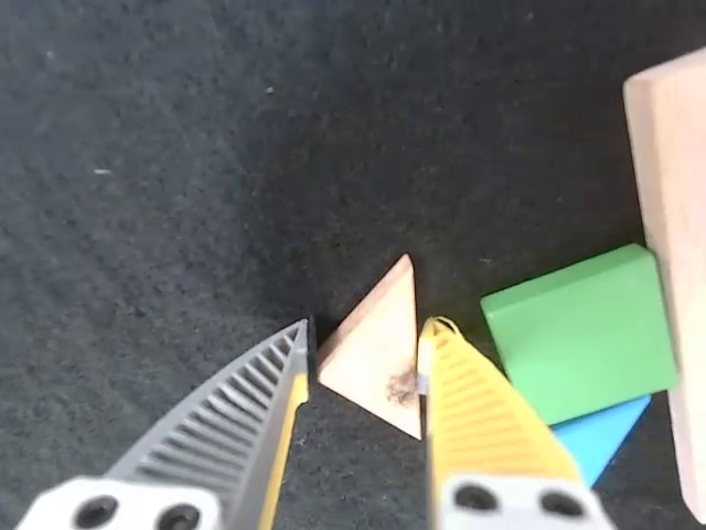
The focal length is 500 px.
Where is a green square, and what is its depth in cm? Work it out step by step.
Pixel: (580, 338)
Endpoints: (505, 368), (665, 310)
Size in pixels = √((665 - 505)² + (368 - 310)²) = 170 px
True size ≈ 3.4 cm
Distance = focal length · true size / size in pixels = 500 · 3.4 / 170 = 10.0 cm
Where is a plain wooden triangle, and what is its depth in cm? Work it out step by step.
Pixel: (376, 359)
Endpoints: (319, 351), (416, 346)
Size in pixels = √((416 - 319)² + (351 - 346)²) = 97 px
True size ≈ 2.2 cm
Distance = focal length · true size / size in pixels = 500 · 2.2 / 97 = 11.3 cm
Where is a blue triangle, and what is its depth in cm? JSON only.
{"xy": [601, 435], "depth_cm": 11.7}
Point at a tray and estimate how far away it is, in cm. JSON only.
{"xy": [673, 222], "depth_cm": 9.8}
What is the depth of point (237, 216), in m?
0.101
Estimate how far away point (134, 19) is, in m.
0.087
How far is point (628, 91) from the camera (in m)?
0.090
